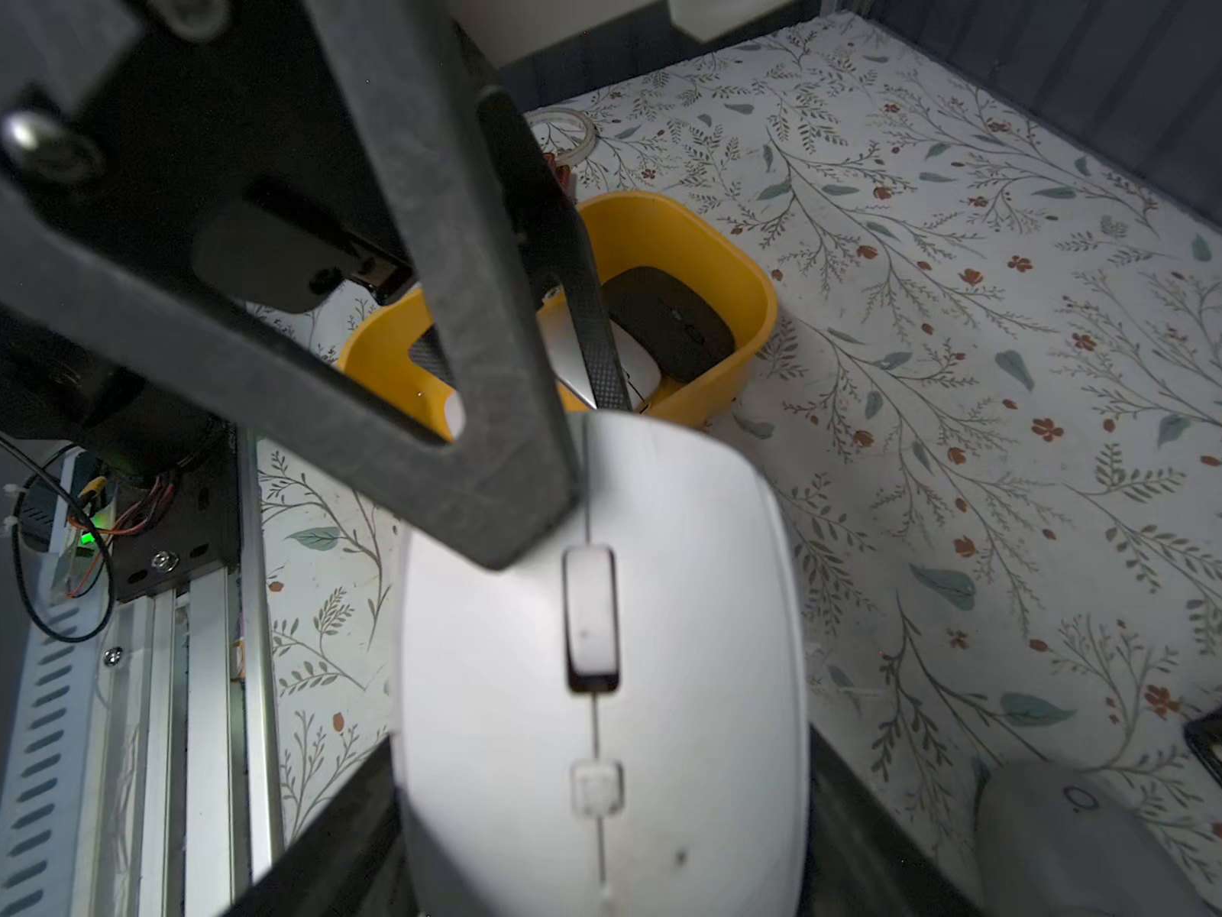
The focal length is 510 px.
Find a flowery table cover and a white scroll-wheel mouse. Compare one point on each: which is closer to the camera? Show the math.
Flowery table cover: at (1048, 422), depth ≈ 31.5 cm
White scroll-wheel mouse: at (599, 753), depth ≈ 6.2 cm
Comparison: 6.2 < 31.5
Closer to the camera: white scroll-wheel mouse
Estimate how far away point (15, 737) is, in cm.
26.9
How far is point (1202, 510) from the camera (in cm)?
28.2
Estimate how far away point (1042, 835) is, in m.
0.200
